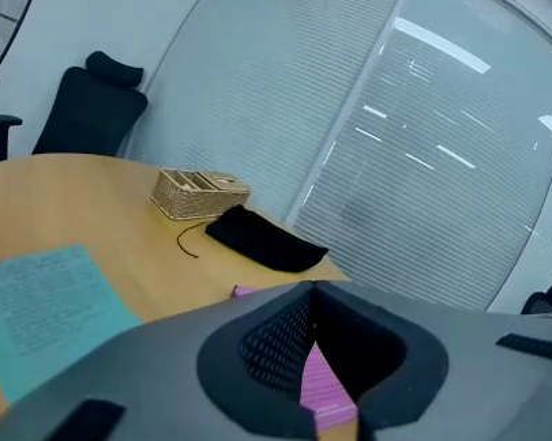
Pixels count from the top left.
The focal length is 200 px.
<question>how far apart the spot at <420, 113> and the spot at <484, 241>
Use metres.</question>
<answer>I get 0.637 metres.</answer>
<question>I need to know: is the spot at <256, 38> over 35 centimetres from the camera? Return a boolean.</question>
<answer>true</answer>
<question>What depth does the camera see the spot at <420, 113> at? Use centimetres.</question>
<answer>It's 61.6 centimetres away.</answer>
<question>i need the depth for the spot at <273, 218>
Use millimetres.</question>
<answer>I'd say 858 millimetres.</answer>
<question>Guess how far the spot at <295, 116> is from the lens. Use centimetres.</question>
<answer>Maybe 76.6 centimetres.</answer>
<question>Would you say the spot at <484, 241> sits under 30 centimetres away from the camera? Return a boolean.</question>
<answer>false</answer>
